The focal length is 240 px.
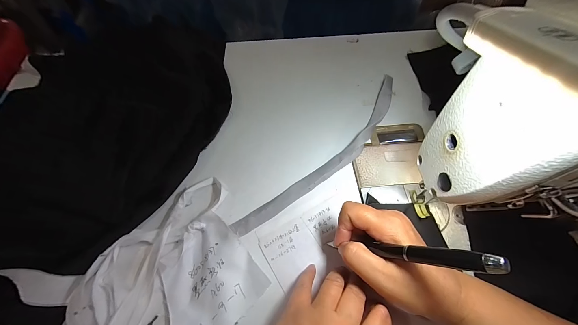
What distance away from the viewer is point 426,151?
0.225 metres

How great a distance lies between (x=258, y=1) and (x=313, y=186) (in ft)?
1.561

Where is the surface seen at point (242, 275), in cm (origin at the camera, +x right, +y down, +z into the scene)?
(-4.8, 11.6, 25.2)

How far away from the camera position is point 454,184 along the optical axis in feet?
0.636

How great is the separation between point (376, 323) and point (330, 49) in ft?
1.353

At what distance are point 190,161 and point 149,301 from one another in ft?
0.508

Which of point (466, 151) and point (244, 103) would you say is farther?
point (244, 103)

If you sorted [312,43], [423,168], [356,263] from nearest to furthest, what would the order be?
[356,263] < [423,168] < [312,43]

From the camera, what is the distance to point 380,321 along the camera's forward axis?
191mm

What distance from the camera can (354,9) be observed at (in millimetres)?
673

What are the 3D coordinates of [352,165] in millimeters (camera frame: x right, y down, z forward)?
(83, 3, 321)

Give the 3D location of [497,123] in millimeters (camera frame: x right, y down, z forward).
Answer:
(130, -25, 153)

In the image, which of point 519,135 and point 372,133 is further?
point 372,133

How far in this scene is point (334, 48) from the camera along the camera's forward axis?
17.29 inches

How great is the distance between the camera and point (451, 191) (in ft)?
0.647

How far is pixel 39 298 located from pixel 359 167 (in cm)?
36.4

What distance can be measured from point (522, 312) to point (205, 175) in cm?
33.1

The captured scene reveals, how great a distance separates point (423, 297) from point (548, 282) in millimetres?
201

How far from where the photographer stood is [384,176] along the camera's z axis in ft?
1.024

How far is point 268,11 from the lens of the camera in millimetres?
578

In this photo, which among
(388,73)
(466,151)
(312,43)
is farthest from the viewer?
(312,43)

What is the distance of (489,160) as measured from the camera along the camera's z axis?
0.525ft

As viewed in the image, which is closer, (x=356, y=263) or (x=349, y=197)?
(x=356, y=263)
